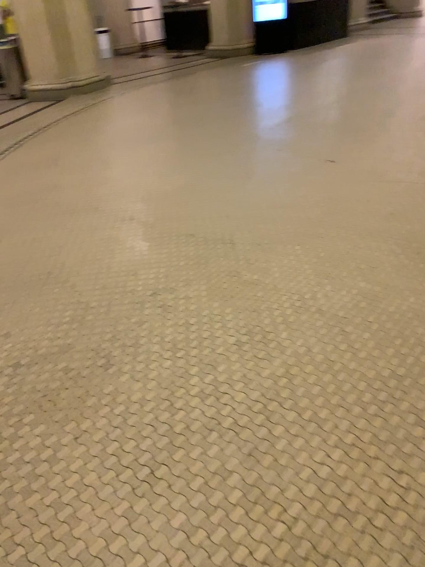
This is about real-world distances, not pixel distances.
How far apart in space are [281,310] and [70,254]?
1.38 meters

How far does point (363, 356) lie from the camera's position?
1.84 metres

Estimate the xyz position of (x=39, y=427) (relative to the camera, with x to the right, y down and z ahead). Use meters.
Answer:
(-0.61, 0.53, 1.67)

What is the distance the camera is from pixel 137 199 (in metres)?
3.51

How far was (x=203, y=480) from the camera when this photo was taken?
1.43 m

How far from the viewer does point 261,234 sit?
2.85 m

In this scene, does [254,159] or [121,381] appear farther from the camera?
[254,159]

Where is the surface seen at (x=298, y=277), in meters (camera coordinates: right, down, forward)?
(0.44, 0.00, 2.39)

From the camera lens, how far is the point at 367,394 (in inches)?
66.0

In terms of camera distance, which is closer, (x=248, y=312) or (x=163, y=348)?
(x=163, y=348)

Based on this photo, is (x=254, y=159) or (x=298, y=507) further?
(x=254, y=159)

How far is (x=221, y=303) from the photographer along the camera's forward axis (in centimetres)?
224

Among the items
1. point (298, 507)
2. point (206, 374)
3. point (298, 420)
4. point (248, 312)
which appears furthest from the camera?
point (248, 312)

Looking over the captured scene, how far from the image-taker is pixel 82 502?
1398 millimetres

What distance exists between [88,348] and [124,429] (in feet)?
1.72

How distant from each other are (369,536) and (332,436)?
0.33 meters

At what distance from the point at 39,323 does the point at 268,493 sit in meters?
1.37

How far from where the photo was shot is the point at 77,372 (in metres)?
1.90

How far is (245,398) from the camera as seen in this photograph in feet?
5.59

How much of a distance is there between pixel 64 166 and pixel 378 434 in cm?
382

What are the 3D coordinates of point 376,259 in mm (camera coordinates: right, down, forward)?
(867, -96, 2467)

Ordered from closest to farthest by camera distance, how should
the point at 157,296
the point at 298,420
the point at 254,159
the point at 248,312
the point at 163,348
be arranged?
the point at 298,420 → the point at 163,348 → the point at 248,312 → the point at 157,296 → the point at 254,159

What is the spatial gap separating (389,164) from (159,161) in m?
1.96
